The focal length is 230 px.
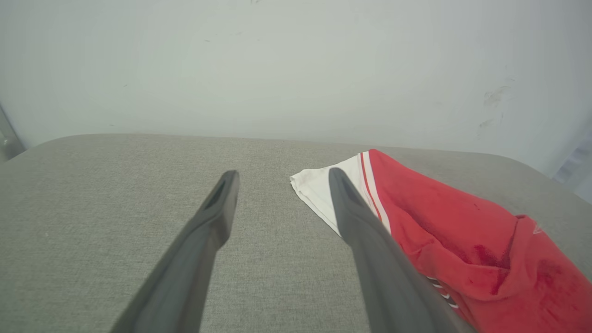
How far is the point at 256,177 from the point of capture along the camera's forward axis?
344 millimetres

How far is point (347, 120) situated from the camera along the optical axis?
0.668 metres

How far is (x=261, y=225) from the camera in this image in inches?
10.45

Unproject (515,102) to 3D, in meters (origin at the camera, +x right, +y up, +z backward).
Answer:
(0.711, 0.182, -0.691)

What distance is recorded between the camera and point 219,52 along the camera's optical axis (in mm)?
541

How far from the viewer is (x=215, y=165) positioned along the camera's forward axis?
36.1cm

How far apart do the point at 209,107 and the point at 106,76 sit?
0.830ft

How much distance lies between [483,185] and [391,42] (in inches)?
15.63

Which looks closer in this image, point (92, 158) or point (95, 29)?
point (92, 158)

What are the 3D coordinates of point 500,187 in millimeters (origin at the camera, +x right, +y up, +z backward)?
(388, -52, -408)

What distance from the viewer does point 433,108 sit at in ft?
2.219

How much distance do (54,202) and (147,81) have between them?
392mm

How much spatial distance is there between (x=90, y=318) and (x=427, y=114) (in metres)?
0.814

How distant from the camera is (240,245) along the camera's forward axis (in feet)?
0.789

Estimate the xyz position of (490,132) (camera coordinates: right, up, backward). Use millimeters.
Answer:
(667, 92, -741)

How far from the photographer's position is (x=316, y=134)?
68.0cm

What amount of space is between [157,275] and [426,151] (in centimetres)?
57.1

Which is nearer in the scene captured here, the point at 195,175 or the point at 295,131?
the point at 195,175

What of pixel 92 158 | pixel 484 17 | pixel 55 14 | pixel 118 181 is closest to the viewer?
pixel 118 181

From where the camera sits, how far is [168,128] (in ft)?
2.060

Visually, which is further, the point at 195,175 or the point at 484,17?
the point at 484,17

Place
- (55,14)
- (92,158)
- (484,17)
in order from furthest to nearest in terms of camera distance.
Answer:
(484,17) → (55,14) → (92,158)

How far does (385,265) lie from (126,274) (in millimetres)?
242
